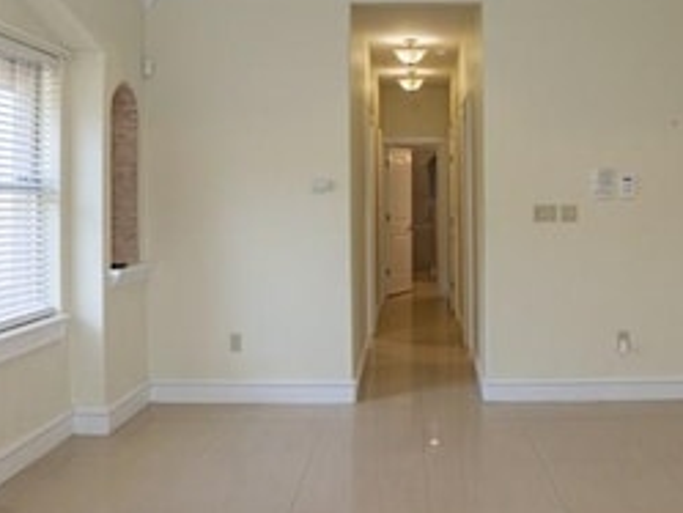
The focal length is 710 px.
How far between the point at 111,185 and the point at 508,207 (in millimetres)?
2463

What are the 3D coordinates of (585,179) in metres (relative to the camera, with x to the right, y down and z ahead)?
(1.62, -0.51, 4.50)

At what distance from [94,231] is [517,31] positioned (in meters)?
2.85

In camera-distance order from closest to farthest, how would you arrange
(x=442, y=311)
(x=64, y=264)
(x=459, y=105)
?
(x=64, y=264) < (x=459, y=105) < (x=442, y=311)

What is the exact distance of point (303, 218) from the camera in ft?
15.4

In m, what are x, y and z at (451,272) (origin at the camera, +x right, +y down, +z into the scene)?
(1.39, 0.17, 8.71)

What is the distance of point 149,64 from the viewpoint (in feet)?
15.4

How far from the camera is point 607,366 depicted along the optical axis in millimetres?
4608

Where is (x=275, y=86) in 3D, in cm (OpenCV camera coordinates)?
(-40, -111, 461)

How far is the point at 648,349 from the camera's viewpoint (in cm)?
457

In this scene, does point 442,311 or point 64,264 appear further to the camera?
point 442,311

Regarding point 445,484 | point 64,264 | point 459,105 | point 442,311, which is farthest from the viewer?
point 442,311

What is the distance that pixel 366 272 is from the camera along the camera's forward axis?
588cm

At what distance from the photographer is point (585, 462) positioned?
3.63 metres

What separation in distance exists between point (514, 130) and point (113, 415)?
2977 mm

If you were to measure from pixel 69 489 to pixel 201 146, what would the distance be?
2.13m

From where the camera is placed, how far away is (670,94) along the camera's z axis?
4401 millimetres

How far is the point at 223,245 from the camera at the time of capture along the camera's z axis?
187 inches

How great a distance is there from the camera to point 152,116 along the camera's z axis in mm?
4718

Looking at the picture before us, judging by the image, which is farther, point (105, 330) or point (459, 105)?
point (459, 105)

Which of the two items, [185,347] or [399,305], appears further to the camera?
[399,305]

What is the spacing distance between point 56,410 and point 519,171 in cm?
304

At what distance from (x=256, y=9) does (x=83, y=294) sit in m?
2.04
